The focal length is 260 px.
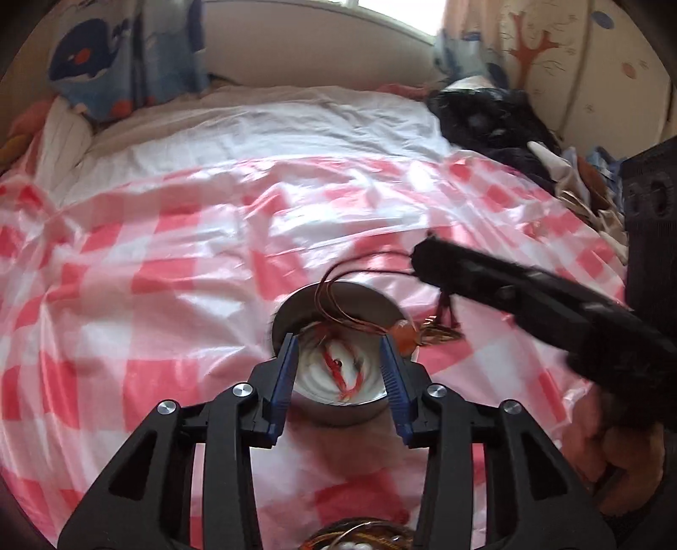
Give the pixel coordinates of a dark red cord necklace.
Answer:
(364,270)

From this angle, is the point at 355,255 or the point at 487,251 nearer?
the point at 355,255

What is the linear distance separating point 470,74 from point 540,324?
1256mm

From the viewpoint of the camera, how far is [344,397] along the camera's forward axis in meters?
0.173

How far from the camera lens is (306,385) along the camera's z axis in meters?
0.174

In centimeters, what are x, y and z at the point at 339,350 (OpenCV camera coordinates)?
(0.2, 5.7, 19.5)

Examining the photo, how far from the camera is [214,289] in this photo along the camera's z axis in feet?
0.633

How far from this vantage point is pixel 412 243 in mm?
286

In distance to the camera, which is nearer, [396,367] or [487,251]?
[396,367]

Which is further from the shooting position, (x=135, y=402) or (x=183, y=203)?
(x=183, y=203)

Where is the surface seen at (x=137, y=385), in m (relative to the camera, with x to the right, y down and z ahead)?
(-0.131, 0.072, 0.123)

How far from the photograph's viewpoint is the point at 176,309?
17.0cm

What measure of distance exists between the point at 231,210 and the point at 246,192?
39 mm

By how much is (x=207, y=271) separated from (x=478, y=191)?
49.6 cm

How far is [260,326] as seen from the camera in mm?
198

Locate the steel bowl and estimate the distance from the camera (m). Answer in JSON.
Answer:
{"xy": [338, 350], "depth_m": 0.195}

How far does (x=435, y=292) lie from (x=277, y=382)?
189 millimetres

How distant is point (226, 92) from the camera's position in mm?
628

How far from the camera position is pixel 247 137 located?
1.561ft
